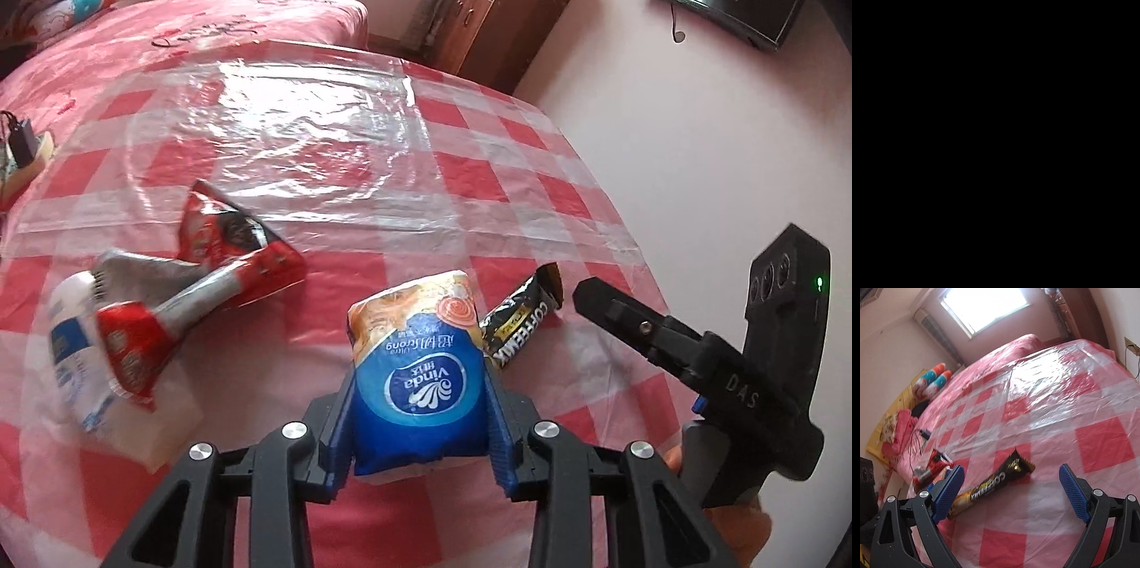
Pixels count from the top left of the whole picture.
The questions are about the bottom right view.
Prompt: Compute the depth of point (935, 401) in camera coordinates. Give it in inches. Just the number.
Response: 62.2

Prompt: Distance from camera: which is greater, the coffee-mix sachet at (994, 481) or point (923, 350)?
Response: point (923, 350)

Prompt: From the viewpoint of this shot, is point (1104, 406) under 10 in away? (yes/no)
Response: Yes

Prompt: How much further away from here is point (939, 427) than point (1079, 425), in inches? Just the number.
Response: 12.8

